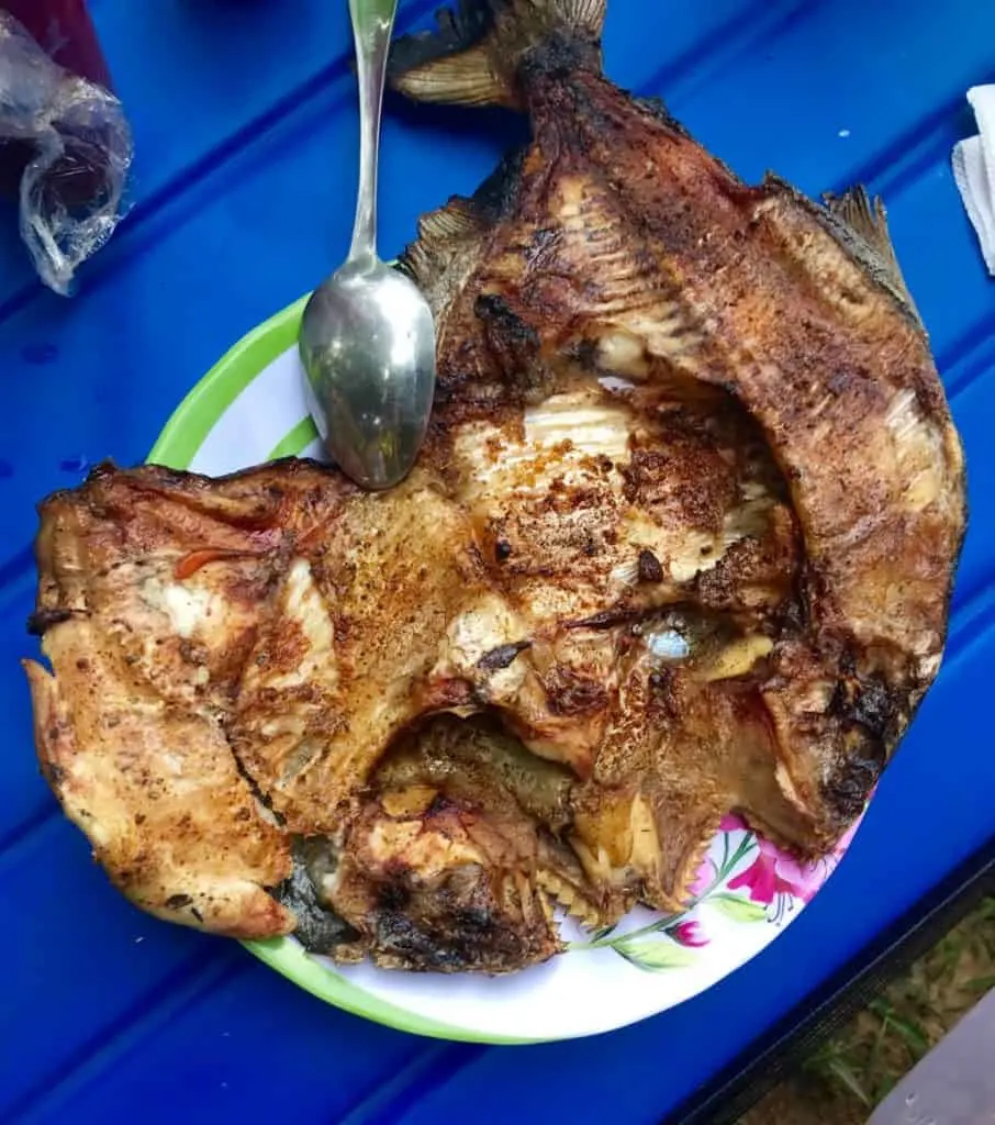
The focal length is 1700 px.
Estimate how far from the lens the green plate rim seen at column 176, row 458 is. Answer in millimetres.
530 mm.
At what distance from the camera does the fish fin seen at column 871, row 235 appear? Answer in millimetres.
537 mm.
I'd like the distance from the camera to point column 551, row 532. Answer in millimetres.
506 mm.
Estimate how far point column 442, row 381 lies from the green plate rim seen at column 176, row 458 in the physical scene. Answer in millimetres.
88 mm.
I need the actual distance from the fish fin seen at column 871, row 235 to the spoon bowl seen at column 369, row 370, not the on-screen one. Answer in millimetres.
165 mm.
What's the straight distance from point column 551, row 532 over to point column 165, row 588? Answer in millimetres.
114 mm.
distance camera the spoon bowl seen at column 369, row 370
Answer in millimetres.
513 mm.
